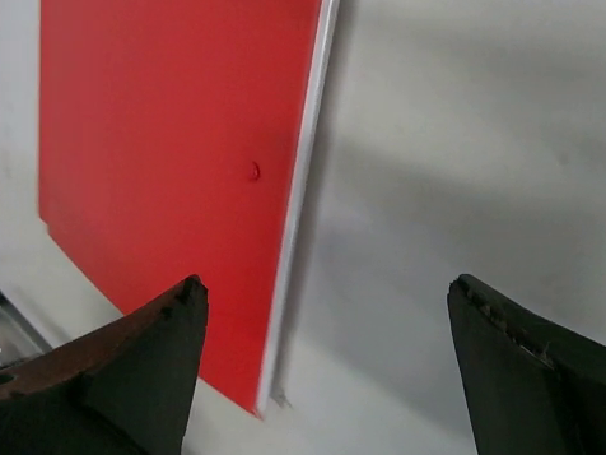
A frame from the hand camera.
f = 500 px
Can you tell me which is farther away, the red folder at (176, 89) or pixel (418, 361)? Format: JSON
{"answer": "red folder at (176, 89)"}
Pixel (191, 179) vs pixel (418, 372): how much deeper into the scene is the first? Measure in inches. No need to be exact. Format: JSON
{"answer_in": 2}
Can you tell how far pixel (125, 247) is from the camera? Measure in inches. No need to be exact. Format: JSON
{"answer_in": 12}
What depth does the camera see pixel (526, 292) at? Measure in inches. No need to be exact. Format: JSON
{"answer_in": 6}
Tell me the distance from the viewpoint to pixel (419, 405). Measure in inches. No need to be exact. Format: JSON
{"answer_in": 8}
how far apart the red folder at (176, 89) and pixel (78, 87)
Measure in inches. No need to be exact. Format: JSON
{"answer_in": 4}
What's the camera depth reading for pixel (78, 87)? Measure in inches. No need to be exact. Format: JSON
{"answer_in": 12}
